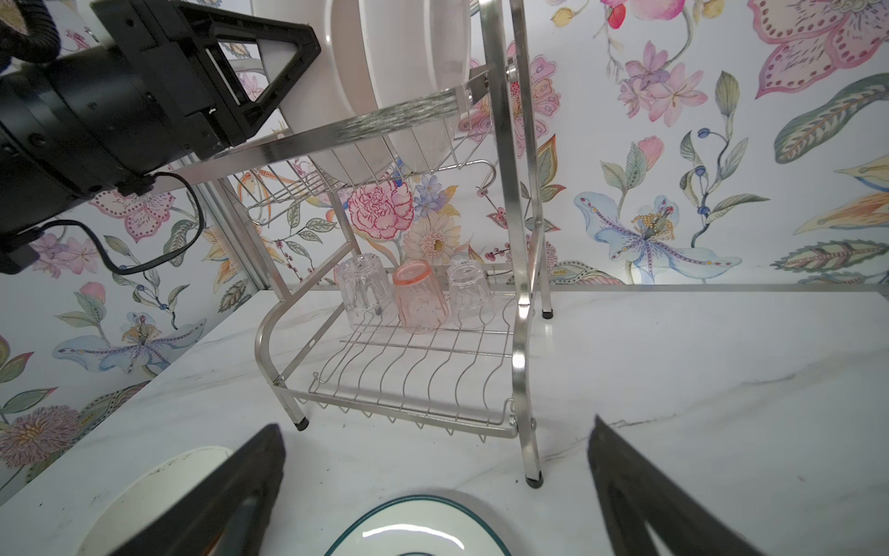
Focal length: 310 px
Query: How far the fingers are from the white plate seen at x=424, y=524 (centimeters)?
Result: 26 centimetres
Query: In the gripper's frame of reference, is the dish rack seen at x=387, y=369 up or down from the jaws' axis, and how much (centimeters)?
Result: Down 26 centimetres
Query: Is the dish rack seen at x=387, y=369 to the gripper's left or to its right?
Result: Left
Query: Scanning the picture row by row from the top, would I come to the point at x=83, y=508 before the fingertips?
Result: No
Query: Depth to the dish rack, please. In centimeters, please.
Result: 47 centimetres
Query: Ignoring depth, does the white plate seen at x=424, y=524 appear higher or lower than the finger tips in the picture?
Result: Lower
